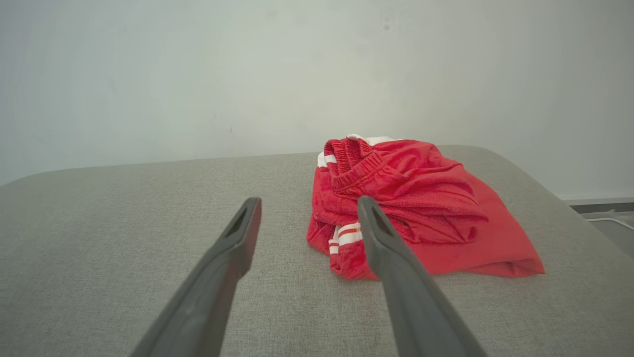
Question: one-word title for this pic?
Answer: Laundry

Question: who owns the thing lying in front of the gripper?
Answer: can't tell from a photo

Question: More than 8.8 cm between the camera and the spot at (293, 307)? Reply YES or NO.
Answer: YES

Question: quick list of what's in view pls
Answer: red and white garment, grey surface, pale wall, two gripper fingers, white cable

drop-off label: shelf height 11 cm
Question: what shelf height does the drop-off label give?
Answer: The label gives a shelf height of 11 cm.

